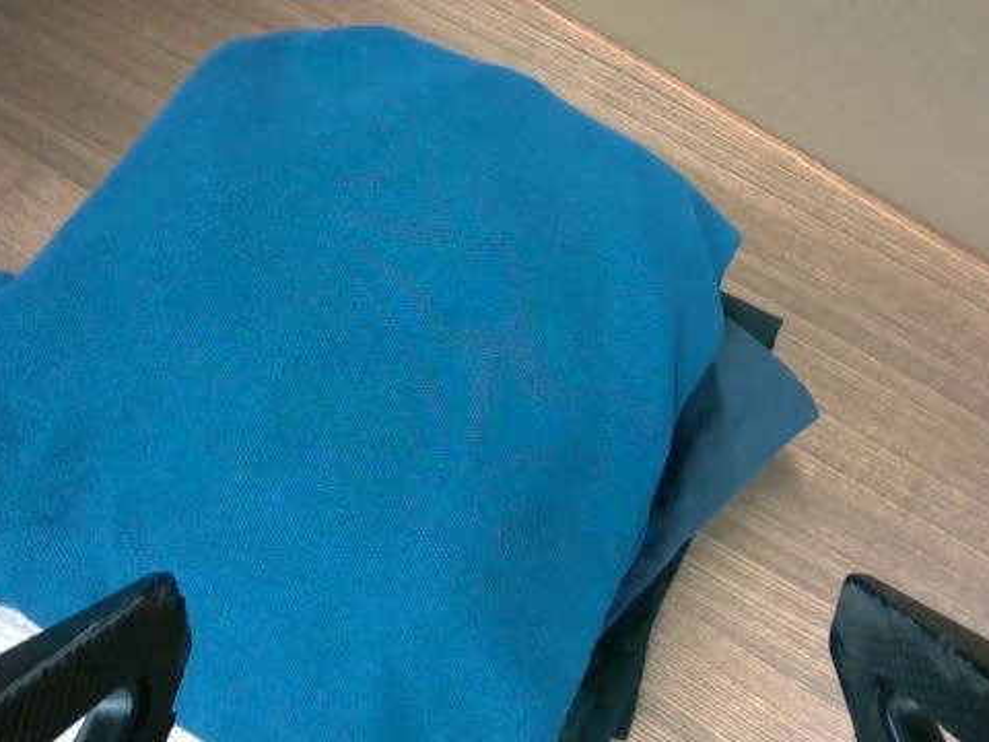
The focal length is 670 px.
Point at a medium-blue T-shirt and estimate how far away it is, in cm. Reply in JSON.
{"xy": [351, 353], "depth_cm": 19.6}
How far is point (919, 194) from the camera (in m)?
0.40
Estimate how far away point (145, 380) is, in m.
0.19
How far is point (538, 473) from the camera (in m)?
0.19
